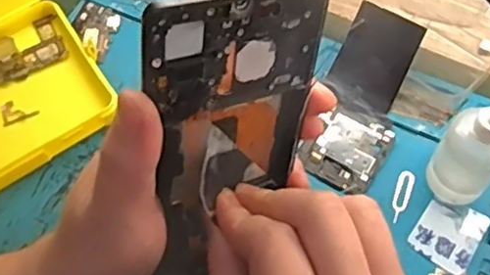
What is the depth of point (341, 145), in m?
0.378
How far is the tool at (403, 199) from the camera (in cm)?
36.6
